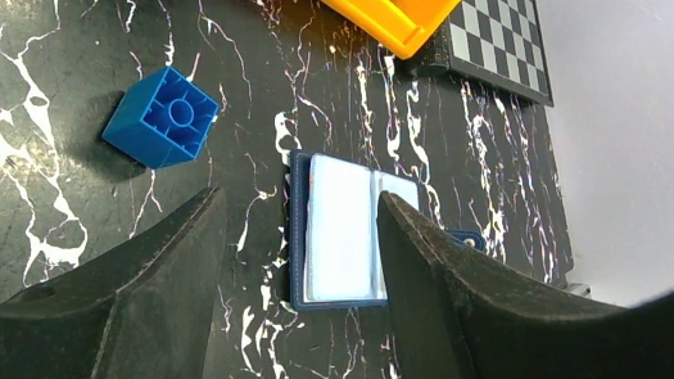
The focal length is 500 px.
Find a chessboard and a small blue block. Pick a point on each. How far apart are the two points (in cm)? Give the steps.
Chessboard: at (488, 41), depth: about 58.3 cm
Small blue block: at (159, 123), depth: about 22.9 cm
Difference in the image plane: about 29.9 cm
Depth difference = 58.3 - 22.9 = 35.4 cm
Total distance = sqrt(difference in the image plane^2 + depth difference^2) = sqrt(29.9^2 + 35.4^2) = 46.3 cm
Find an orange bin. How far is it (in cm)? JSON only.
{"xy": [402, 18], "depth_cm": 39.3}
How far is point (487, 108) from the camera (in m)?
0.60
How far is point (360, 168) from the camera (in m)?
0.38
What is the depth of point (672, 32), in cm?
67.5
